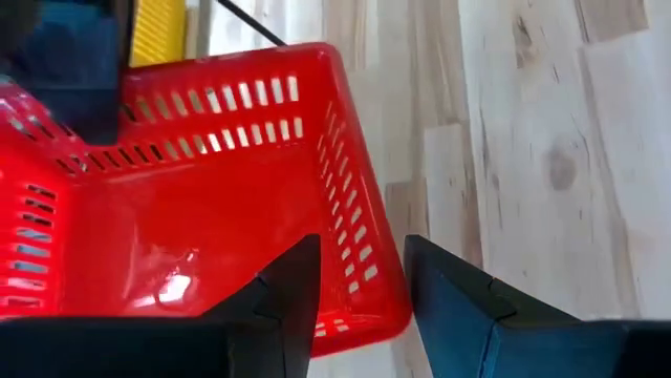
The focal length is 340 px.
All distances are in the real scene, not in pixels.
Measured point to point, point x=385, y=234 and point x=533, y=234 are 208 mm apart.
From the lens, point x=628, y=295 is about 239 mm away.
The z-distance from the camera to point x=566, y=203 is 266 mm.
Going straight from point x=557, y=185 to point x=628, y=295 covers 90 mm.
